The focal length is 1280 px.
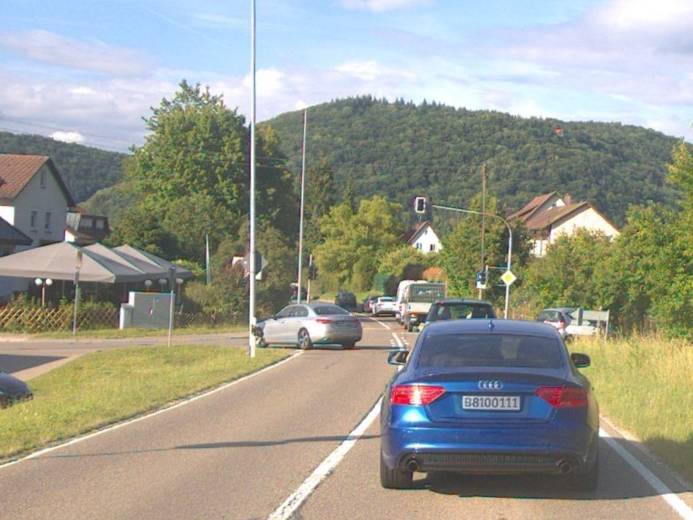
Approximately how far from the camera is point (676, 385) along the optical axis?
69.7 ft

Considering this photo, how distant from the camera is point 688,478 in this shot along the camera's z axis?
1137 cm

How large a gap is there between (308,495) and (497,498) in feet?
4.98

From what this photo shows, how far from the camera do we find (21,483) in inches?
436

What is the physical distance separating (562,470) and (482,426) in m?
0.70

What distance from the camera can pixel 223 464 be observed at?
39.9 feet

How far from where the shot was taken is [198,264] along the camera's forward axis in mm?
77537

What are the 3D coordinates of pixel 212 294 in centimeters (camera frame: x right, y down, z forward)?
(-650, 161, 6426)

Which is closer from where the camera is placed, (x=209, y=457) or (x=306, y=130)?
(x=209, y=457)

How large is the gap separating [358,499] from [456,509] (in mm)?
919

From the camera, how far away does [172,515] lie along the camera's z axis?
30.2ft

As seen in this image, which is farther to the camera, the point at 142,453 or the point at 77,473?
the point at 142,453

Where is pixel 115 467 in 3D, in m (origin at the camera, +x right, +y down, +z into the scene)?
(-2.08, 1.81, 11.99)

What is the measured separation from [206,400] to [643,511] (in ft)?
38.7

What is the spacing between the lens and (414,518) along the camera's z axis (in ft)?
30.2

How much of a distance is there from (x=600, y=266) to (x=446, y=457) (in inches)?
2110

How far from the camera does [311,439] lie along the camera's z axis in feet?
47.4

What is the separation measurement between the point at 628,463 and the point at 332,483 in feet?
10.5

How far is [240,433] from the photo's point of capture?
15.1m

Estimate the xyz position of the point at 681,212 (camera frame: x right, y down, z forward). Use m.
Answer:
(7.89, -1.08, 29.55)

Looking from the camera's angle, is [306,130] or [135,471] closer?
[135,471]

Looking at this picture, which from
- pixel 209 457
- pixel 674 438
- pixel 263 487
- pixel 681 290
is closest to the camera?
pixel 263 487

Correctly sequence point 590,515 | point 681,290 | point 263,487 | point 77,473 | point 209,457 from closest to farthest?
point 590,515 < point 263,487 < point 77,473 < point 209,457 < point 681,290
